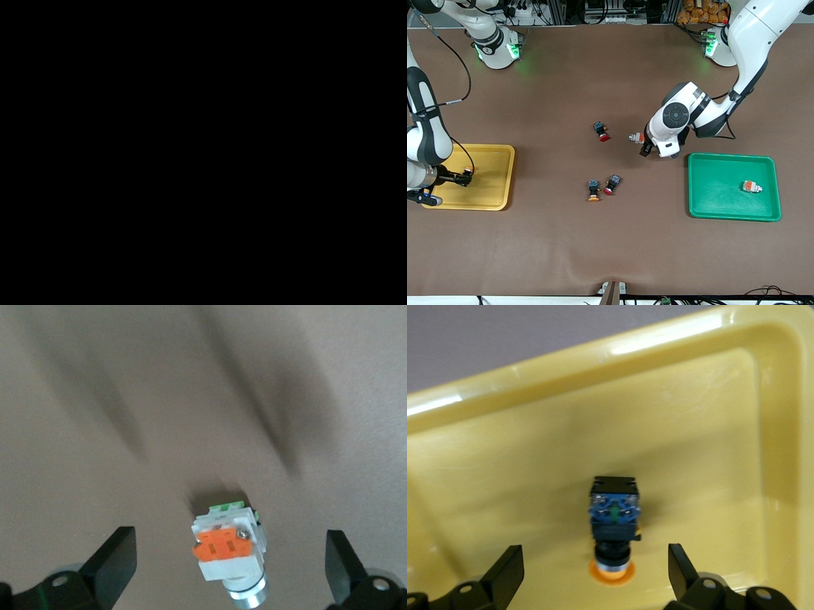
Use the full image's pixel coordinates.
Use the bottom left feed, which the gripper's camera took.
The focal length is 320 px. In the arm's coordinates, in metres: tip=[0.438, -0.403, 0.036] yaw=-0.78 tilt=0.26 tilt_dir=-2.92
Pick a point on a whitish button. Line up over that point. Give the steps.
Whitish button: pixel (228, 552)
Spot straight below the gripper: (240, 519)
Error right in the picture ≈ -0.006 m
Error up in the picture ≈ -0.018 m
Picture right, in the arm's axes = (cos(yaw), sin(yaw)) = (cos(-0.78), sin(-0.78)) = (0.711, -0.703)
Picture up, in the arm's axes = (-sin(yaw), cos(yaw)) = (0.703, 0.711)
Move = error right × picture right + error up × picture up = -0.006 × (0.711, -0.703) + (-0.018) × (0.703, 0.711) = (-0.017, -0.009) m
New position = tip + move = (0.438, -0.403) + (-0.017, -0.009) = (0.421, -0.412) m
Distance to move = √((-0.017)² + (-0.009)²) = 0.019 m
Lined up before moving (within 0.02 m)? 0.019 < 0.02, so yes
